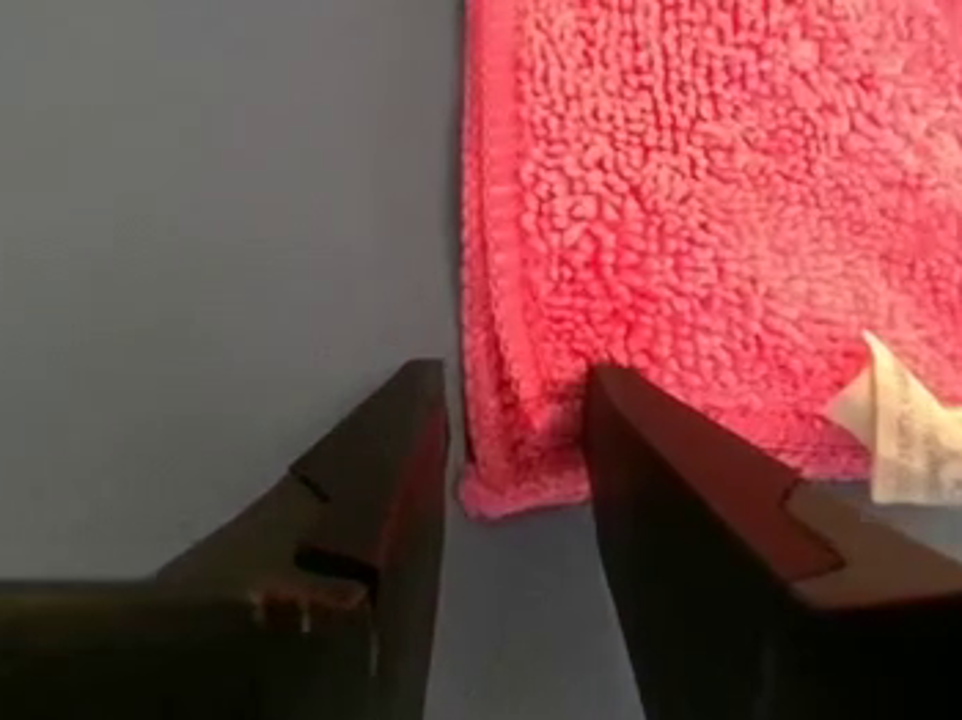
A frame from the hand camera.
Lining up with the small white label at (x=938, y=438) — what's the left/right and up/down move for the gripper?
Options: right by 6cm, then down by 1cm | left by 6cm, then down by 1cm
right by 6cm, then down by 1cm
What distance separates the small white label at (x=938, y=438) from the camera?
Options: 12cm | 19cm | 33cm
12cm
